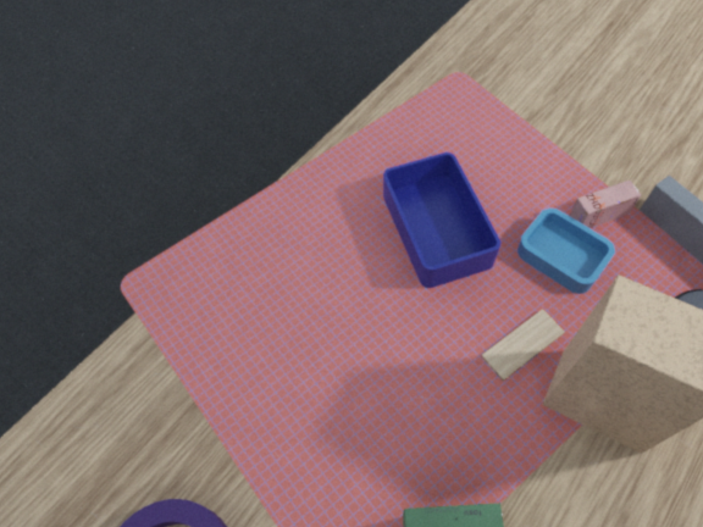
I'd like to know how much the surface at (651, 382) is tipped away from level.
90 degrees
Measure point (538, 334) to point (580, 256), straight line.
11.0 cm
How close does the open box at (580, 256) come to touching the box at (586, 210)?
0.5 cm
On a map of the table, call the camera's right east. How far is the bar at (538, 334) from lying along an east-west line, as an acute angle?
35 degrees
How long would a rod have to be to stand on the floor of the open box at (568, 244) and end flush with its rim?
1.9 cm
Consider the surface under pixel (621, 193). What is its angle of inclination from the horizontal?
1 degree
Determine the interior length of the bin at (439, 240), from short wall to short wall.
13.4 cm
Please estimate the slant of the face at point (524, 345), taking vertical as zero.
90 degrees
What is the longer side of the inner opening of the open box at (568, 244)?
7.8 cm
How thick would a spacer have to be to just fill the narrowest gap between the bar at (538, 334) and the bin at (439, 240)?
7.1 cm
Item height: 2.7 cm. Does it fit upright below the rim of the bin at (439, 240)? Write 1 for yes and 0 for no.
1
